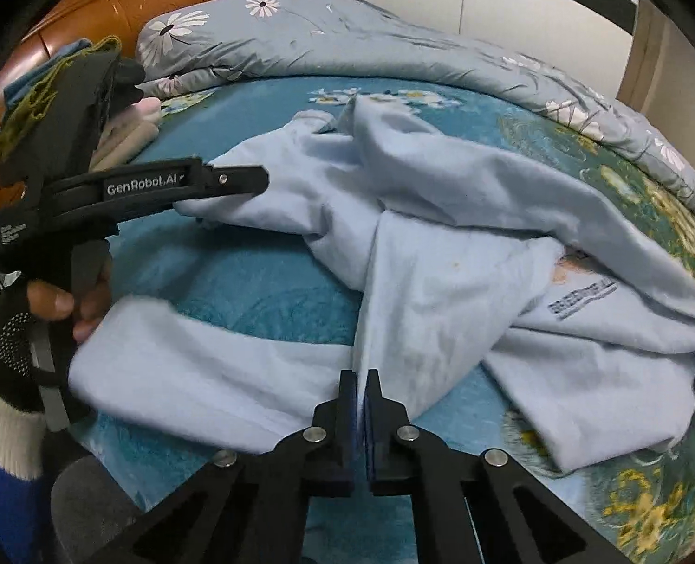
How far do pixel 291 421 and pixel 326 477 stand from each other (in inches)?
2.39

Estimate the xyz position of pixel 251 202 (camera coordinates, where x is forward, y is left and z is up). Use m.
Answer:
(0.173, 0.062, 0.052)

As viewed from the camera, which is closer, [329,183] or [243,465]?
[243,465]

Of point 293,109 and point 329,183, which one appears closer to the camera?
point 329,183

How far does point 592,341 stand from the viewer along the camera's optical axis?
0.117m

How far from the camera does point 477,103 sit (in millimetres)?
356

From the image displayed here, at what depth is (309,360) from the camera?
13.4 cm

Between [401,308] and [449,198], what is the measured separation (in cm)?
7.6

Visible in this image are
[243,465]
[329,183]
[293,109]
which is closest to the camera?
[243,465]

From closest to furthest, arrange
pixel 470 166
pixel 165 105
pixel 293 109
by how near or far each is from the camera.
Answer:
pixel 470 166 → pixel 293 109 → pixel 165 105

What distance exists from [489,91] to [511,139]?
193 mm

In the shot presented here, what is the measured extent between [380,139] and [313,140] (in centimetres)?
6.9

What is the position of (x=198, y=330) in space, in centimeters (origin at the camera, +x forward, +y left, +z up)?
(13.9, 8.2, -2.5)

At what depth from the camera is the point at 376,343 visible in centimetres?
12.7

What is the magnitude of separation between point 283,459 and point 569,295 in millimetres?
172

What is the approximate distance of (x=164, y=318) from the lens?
13.8cm

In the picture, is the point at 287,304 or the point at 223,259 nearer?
the point at 287,304

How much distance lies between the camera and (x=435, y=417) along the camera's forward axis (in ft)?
0.401

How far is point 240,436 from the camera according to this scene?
0.354 feet

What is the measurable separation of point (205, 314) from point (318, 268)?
0.251 feet

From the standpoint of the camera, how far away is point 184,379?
0.122 m

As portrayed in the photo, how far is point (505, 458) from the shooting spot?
58mm

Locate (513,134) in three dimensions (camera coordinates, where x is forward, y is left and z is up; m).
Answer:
(0.294, -0.217, 0.202)
